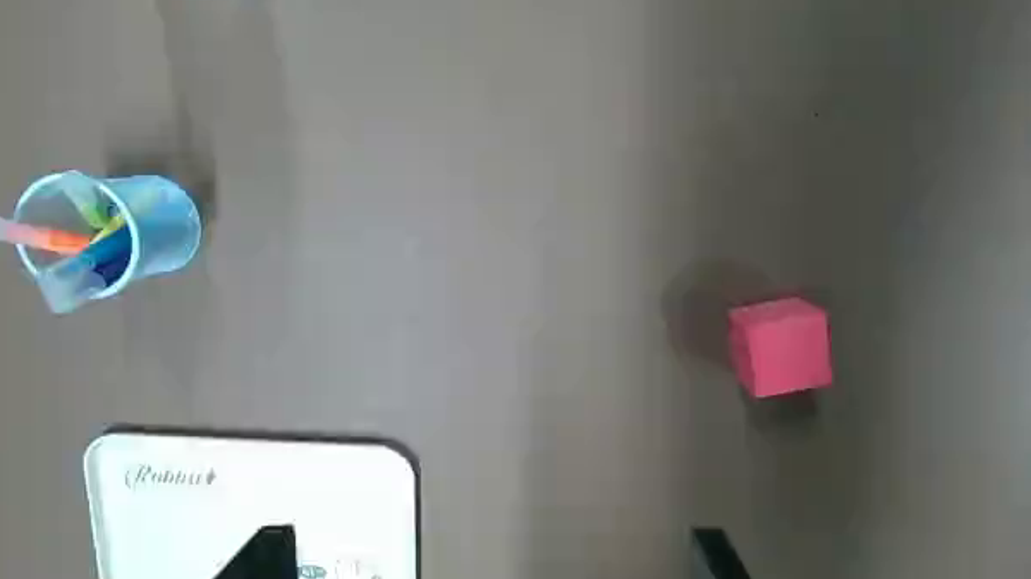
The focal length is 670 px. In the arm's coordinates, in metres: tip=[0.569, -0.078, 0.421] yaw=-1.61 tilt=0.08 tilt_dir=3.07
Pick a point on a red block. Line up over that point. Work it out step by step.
Red block: at (779, 339)
Spot straight below the gripper: (531, 277)
Error right in the picture ≈ 0.193 m
Error up in the picture ≈ -0.040 m
Picture right, in the arm's axes = (cos(yaw), sin(yaw)) = (cos(-1.61), sin(-1.61)) = (-0.039, -0.999)
Picture up, in the arm's axes = (-sin(yaw), cos(yaw)) = (0.999, -0.039)
Move = error right × picture right + error up × picture up = 0.193 × (-0.039, -0.999) + (-0.040) × (0.999, -0.039) = (-0.047, -0.191) m
Goal = tip + move = (0.569, -0.078) + (-0.047, -0.191) = (0.522, -0.269) m
Length of the move = √((-0.047)² + (-0.191)²) = 0.197 m
Lined up already (within 0.02 m)? 0.197 ≥ 0.02, so no
